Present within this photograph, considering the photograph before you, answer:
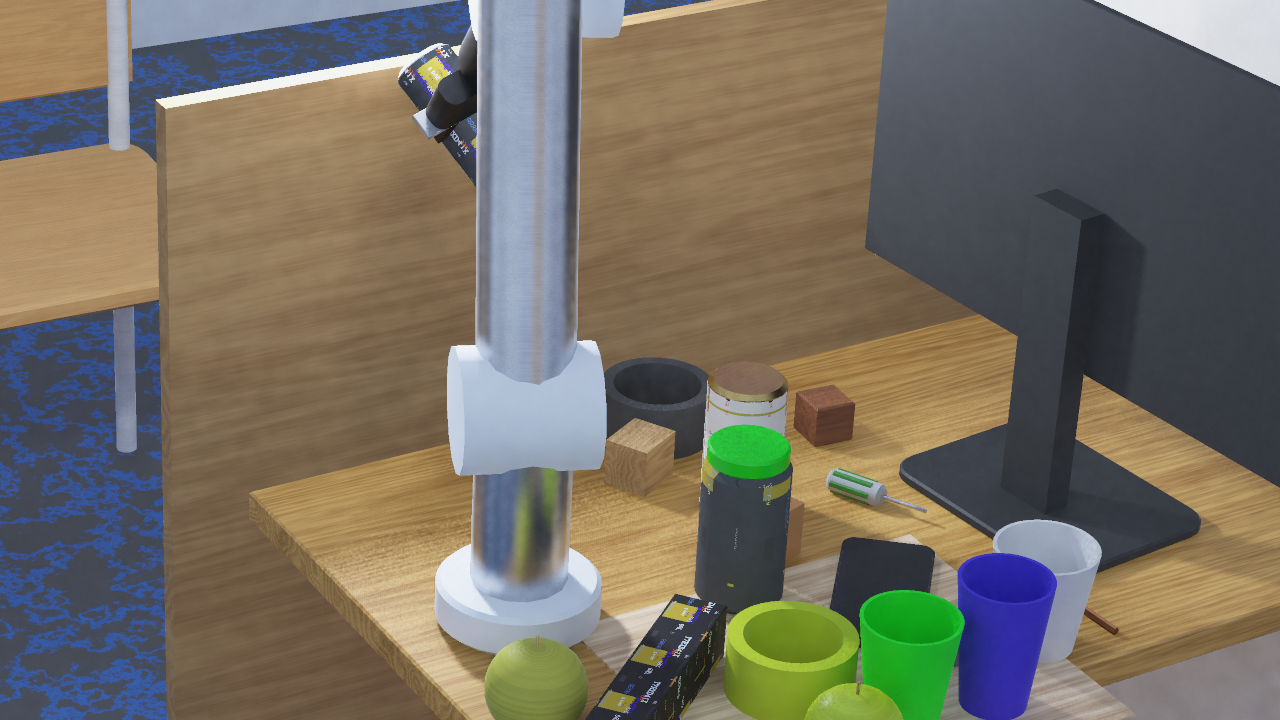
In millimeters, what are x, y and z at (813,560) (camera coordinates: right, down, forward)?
(141, 163, 2687)

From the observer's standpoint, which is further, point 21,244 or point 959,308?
point 21,244

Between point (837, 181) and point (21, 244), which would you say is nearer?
point (837, 181)

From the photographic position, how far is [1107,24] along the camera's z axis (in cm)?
258.7

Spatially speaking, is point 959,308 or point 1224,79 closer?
point 1224,79

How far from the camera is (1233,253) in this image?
253.7 centimetres

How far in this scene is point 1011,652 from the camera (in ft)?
8.048

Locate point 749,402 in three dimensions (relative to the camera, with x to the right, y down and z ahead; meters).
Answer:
(0.088, 0.034, 2.674)

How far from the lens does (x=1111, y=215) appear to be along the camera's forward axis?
263.7 centimetres

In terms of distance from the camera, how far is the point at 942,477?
2.800 metres

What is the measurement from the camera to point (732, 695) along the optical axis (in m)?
2.487

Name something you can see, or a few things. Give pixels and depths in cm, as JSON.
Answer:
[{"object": "cup", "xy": [910, 649], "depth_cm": 240.4}]

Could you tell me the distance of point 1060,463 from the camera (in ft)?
8.980

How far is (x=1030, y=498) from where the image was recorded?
2.762 metres

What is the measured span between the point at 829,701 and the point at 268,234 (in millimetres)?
710

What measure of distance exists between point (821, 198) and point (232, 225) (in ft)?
2.014

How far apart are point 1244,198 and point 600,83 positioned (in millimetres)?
653

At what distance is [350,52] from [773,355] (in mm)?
2901
